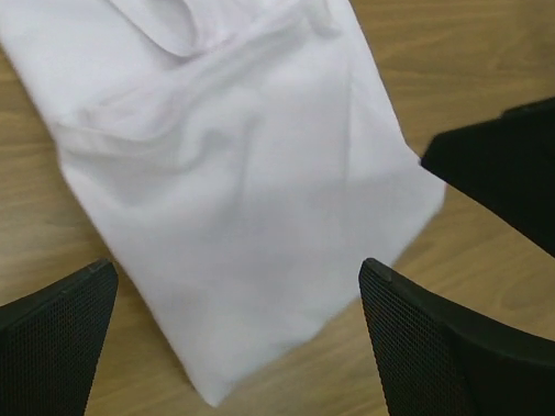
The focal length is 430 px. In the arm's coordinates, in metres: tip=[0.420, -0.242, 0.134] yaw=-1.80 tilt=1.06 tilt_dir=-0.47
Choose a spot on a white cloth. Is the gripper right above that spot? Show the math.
White cloth: at (202, 82)
Spot straight below the gripper: (176, 271)
Error right in the picture ≈ 0.010 m
Error up in the picture ≈ 0.105 m
Picture right, in the arm's axes = (cos(yaw), sin(yaw)) = (cos(-1.80), sin(-1.80)) = (-0.227, -0.974)
Picture up, in the arm's axes = (-sin(yaw), cos(yaw)) = (0.974, -0.227)
Move = error right · picture right + error up · picture up = 0.010 · (-0.227, -0.974) + 0.105 · (0.974, -0.227) = (0.100, -0.034) m
Goal = tip + move = (0.420, -0.242) + (0.100, -0.034) = (0.520, -0.276) m
Length of the move = √(0.100² + (-0.034)²) = 0.106 m
Lined up (within 0.02 m)? 0.106 ≥ 0.02, so no
